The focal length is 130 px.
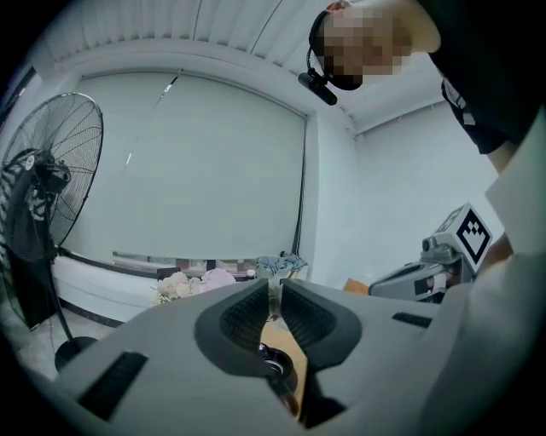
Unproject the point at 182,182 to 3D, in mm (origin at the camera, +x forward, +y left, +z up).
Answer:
(871, 725, 278)

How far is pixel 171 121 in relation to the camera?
2.587 feet

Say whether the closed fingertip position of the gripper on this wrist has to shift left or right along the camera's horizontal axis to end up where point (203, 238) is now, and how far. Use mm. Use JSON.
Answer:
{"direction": "left", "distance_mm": 577}

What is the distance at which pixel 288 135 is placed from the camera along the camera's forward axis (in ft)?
4.500

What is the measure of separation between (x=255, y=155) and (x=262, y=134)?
279 millimetres

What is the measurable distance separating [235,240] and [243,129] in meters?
1.076

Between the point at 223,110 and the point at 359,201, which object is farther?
the point at 359,201

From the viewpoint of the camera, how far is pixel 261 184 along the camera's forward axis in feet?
3.964

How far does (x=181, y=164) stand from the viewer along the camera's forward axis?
86.2 centimetres

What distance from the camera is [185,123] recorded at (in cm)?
85.4

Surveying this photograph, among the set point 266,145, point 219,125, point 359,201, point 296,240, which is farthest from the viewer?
point 359,201

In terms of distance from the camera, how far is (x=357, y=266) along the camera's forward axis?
1.595 m

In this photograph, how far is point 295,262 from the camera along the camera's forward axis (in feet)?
3.619

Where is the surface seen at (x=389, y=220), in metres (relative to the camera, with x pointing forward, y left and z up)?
(1.415, -1.576, -0.044)

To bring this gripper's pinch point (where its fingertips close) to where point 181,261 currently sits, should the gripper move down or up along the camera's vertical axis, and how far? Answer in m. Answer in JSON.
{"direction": "down", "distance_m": 0.305}

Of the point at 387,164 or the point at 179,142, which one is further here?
the point at 387,164

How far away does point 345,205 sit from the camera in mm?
1499

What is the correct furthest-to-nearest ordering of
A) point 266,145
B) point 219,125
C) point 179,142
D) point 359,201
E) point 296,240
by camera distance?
point 359,201, point 296,240, point 266,145, point 219,125, point 179,142

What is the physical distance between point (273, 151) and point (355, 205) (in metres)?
1.312

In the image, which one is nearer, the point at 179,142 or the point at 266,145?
the point at 179,142

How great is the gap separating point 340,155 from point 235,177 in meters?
1.394

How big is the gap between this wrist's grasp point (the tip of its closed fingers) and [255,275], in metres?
1.077

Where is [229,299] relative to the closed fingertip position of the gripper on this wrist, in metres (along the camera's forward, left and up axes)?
(-0.038, 0.037, 0.001)

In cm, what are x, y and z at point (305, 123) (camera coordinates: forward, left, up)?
(151.5, -43.6, 129.8)

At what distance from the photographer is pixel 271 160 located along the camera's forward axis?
1262 millimetres

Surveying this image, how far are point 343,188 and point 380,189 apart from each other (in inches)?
27.16

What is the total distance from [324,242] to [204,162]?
1363 mm
